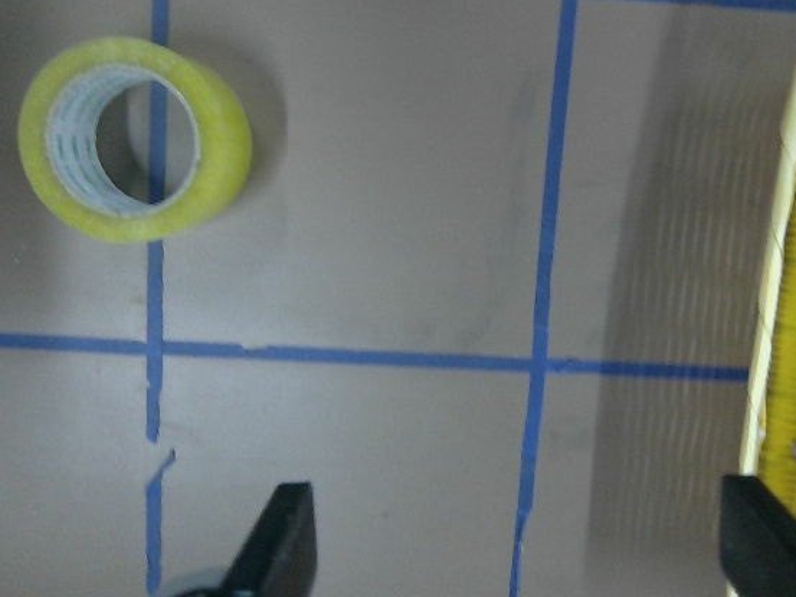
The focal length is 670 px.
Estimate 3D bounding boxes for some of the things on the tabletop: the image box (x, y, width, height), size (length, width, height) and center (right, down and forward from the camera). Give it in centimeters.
yellow tape roll: [19, 37, 233, 205]; [11.4, 10.6, 5.0]; [-14.3, -9.0, 39.3] cm

